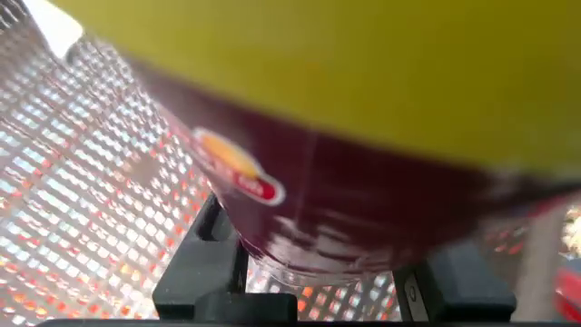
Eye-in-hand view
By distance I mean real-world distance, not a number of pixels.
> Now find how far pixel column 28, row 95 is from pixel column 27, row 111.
1.9 cm
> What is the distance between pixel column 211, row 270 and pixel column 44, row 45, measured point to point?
39.4 cm
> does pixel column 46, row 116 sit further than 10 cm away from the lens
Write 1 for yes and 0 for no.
1
